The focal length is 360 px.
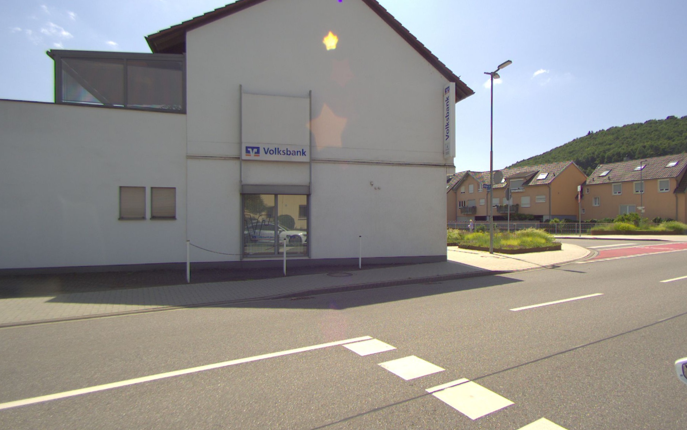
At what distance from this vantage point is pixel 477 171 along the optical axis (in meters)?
64.4

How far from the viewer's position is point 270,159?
446 inches

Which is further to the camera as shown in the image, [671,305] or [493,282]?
[493,282]

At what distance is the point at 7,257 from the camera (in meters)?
9.56

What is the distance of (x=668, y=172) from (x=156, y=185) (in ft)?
182

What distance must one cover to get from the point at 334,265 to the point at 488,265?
4907 mm

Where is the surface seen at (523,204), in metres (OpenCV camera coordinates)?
(27.90, -1.48, 55.53)

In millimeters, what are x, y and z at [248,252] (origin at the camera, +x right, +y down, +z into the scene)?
(-2963, 1134, 11211)

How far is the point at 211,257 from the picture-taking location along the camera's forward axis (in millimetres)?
10940

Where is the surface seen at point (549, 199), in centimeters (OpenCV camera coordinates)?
(3022, -211, 5264)

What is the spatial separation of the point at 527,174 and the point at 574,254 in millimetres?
45522

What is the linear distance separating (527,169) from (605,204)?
1151cm

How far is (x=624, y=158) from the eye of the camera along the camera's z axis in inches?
2029

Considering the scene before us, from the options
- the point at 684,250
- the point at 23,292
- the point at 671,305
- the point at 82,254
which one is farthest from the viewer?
the point at 684,250

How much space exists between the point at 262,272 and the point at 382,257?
4154mm

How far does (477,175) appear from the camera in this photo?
62968 millimetres

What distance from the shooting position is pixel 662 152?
155 ft

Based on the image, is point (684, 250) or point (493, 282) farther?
point (684, 250)

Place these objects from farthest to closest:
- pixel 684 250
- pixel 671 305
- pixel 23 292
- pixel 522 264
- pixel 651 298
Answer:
pixel 684 250
pixel 522 264
pixel 23 292
pixel 651 298
pixel 671 305

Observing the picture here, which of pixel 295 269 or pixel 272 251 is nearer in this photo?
pixel 295 269

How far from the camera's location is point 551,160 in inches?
2189

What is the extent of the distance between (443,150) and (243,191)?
704cm

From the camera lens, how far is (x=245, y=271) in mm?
10410
